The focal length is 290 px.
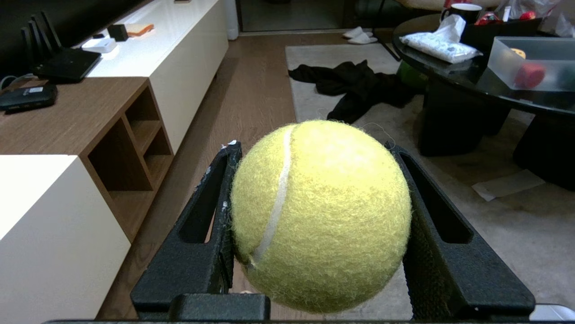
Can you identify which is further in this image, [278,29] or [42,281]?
[278,29]

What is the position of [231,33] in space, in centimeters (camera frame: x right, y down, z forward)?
(-40.0, -101.2, 224.9)

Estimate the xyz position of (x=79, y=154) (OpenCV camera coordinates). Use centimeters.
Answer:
(-39.5, -2.4, 57.2)

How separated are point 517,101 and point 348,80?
947 mm

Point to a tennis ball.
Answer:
(320, 215)

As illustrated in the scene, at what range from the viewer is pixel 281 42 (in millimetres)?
2229

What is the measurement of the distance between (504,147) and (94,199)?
1.420 metres

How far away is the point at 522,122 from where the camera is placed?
1307mm

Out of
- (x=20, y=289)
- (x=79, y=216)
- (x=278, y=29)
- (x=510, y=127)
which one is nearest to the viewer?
(x=20, y=289)

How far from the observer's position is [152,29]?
117.5 centimetres

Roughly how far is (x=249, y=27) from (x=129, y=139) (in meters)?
2.076

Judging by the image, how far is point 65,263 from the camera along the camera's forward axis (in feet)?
1.782

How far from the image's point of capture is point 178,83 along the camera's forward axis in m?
1.064

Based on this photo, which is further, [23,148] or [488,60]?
[488,60]

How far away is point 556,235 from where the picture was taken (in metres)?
0.874

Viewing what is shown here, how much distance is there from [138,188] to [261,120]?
68.3cm

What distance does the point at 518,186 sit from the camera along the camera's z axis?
40.37 inches

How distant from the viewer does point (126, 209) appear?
32.77 inches
